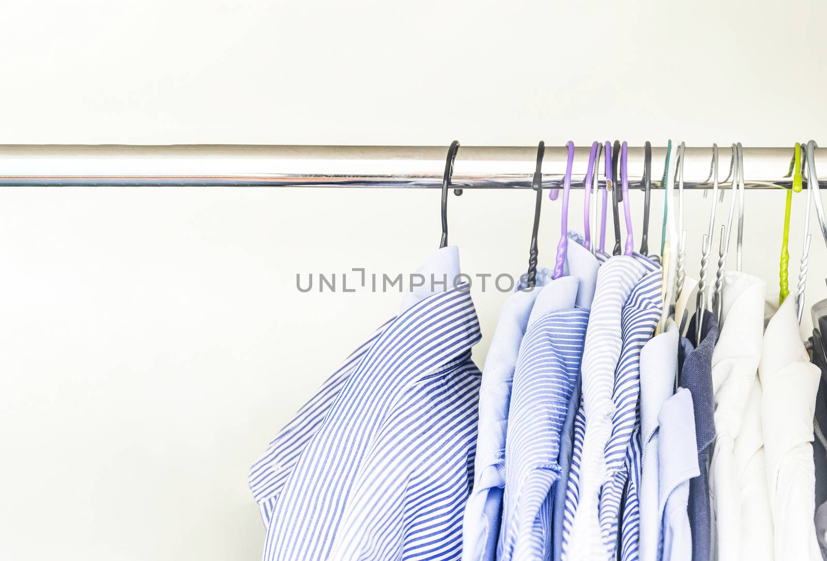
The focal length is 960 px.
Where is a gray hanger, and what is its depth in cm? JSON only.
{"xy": [706, 250], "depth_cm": 66.0}
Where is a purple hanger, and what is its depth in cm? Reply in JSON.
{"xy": [565, 215], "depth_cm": 65.1}
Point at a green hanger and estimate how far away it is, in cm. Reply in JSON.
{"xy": [786, 223], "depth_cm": 65.0}
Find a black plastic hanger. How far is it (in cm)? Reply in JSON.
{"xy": [536, 227], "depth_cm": 64.7}
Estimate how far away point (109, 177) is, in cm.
66.0
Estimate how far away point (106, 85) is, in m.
0.99
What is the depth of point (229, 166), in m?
0.65
